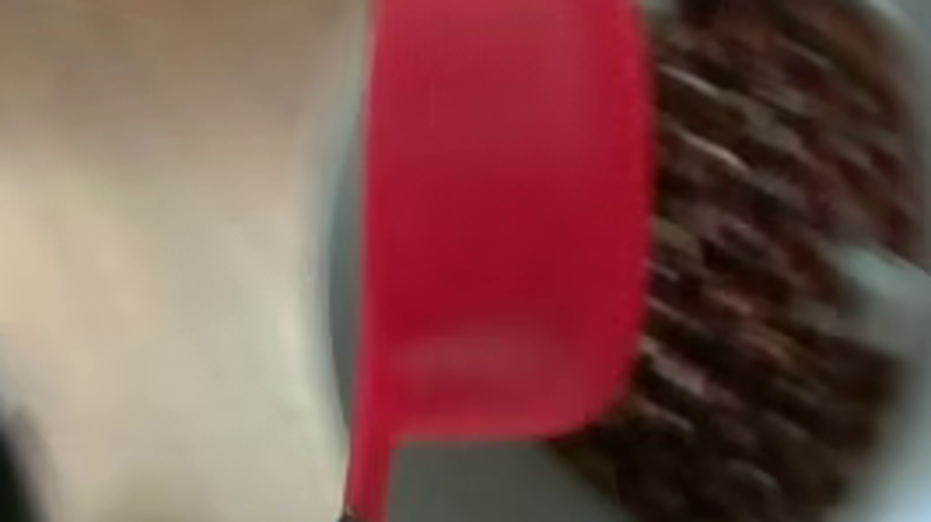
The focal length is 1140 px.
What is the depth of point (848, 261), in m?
0.166
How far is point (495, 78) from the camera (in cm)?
10.0
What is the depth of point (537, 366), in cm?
9.9
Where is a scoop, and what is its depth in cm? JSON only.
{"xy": [509, 78], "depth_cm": 10.0}
